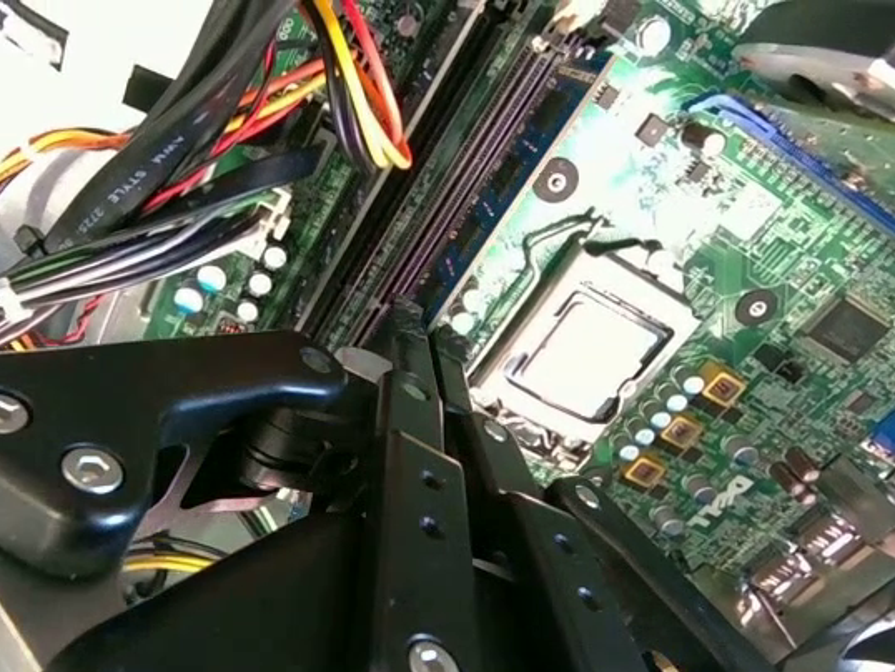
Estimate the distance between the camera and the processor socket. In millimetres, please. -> 190 mm
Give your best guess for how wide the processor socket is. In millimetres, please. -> 55 mm
